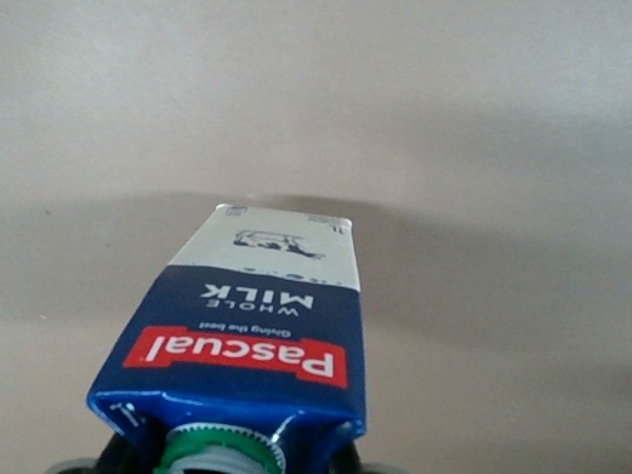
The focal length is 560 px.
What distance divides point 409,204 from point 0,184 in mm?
287

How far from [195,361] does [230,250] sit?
87 millimetres

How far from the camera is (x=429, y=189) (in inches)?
14.93

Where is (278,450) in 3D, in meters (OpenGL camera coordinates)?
(-0.009, -0.051, -0.132)

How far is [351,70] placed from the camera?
1.182ft

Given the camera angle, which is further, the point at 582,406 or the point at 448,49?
the point at 582,406

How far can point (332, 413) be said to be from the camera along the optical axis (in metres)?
0.13

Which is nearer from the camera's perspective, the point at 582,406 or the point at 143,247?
the point at 143,247

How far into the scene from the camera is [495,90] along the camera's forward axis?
0.36m

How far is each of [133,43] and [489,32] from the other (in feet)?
0.74

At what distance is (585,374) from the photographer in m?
0.41

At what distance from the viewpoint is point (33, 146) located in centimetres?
36.9

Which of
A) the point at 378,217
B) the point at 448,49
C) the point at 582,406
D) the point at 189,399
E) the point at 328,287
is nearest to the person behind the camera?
the point at 189,399

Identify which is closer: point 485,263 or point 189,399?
point 189,399

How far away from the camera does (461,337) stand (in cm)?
40.6

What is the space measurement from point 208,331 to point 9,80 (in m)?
0.30

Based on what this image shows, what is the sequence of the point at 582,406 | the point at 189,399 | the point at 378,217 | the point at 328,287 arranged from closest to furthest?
the point at 189,399
the point at 328,287
the point at 378,217
the point at 582,406

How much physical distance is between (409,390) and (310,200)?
161mm

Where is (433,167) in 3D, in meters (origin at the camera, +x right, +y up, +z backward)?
(0.077, 0.046, -0.376)

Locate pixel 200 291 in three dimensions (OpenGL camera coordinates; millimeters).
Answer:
(-38, -18, -180)

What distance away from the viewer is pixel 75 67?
357 mm

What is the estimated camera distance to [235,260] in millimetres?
213

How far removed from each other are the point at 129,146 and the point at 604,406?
0.39 meters
